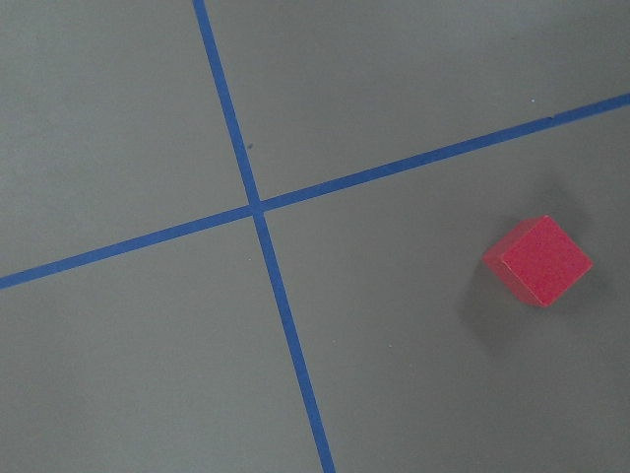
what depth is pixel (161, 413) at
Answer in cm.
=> 40.2 centimetres
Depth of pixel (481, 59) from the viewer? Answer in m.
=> 0.401 metres
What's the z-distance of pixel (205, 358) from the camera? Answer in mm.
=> 402 millimetres
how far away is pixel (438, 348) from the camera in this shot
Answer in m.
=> 0.391 metres
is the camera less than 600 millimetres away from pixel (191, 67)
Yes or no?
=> yes
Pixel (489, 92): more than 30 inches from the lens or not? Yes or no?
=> no
